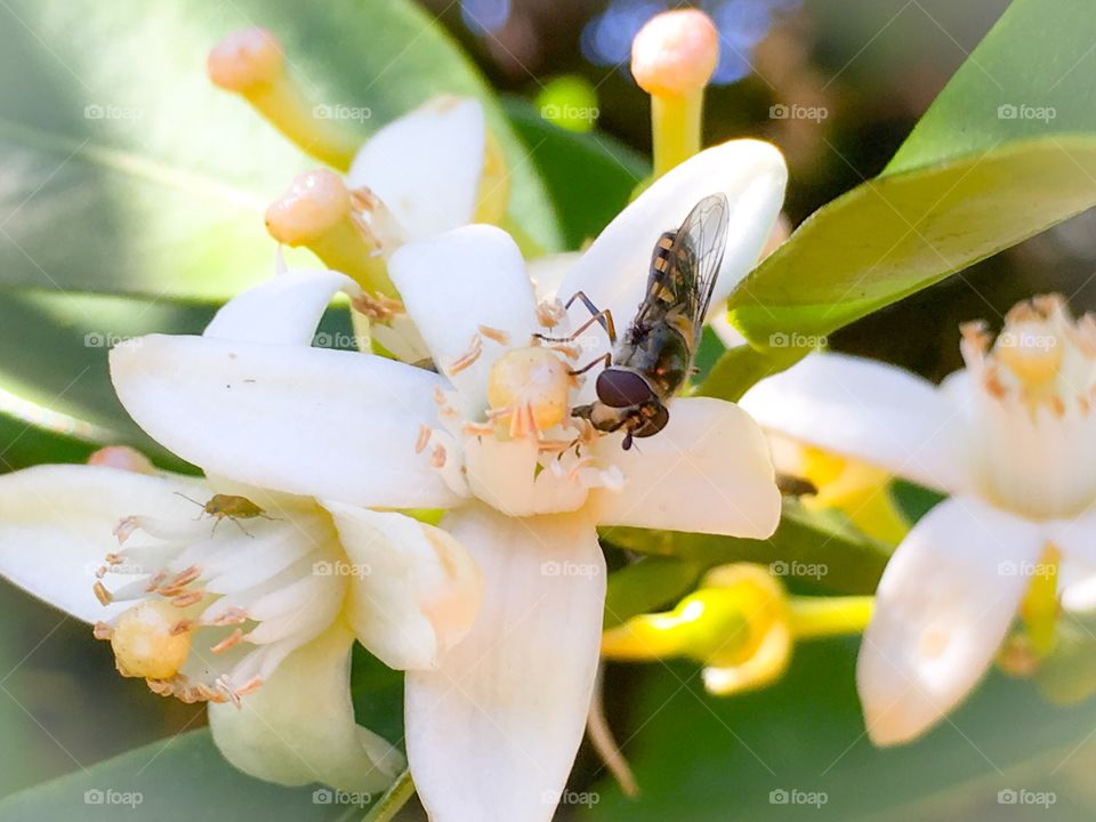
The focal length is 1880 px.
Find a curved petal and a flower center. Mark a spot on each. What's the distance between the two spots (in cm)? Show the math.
Curved petal: at (285, 417), depth ≈ 6.5 cm
Flower center: at (218, 595), depth ≈ 6.7 cm
Offset in the image plane ≈ 0.7 cm
Depth offset = 6.7 - 6.5 = 0.2 cm
Distance = sqrt(offset in the image plane^2 + depth offset^2) = sqrt(0.7^2 + 0.2^2) = 0.7 cm
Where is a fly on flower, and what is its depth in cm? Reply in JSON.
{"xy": [659, 328], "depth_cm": 6.8}
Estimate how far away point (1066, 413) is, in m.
0.077
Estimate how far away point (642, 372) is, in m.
0.067
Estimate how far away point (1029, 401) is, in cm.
7.7
